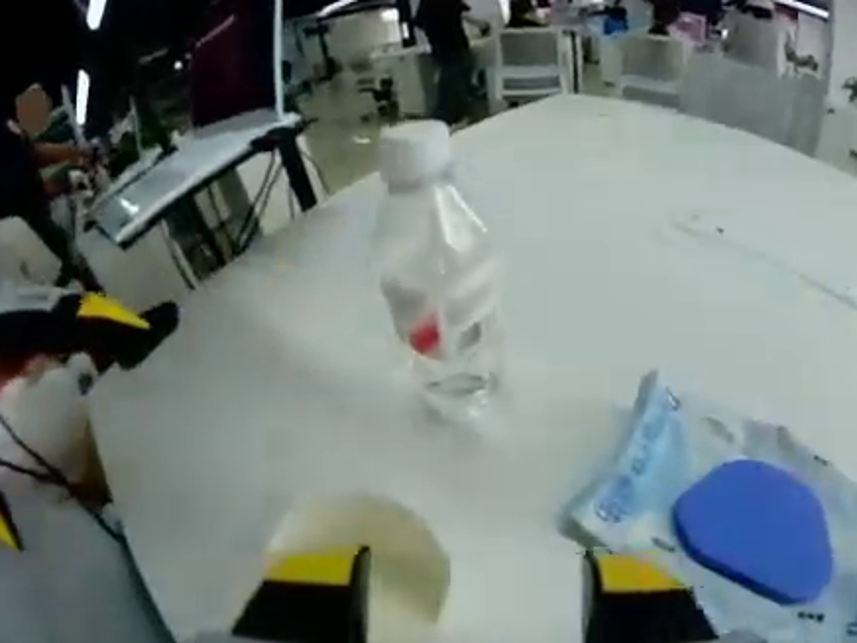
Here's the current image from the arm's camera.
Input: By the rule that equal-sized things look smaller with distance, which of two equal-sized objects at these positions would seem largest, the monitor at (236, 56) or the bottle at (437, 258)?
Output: the bottle
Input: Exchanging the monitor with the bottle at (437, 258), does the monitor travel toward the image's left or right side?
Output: right
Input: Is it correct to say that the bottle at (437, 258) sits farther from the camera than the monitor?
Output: no
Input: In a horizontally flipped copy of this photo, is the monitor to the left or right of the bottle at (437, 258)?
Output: right
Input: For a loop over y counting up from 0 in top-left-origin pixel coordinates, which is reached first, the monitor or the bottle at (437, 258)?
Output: the monitor
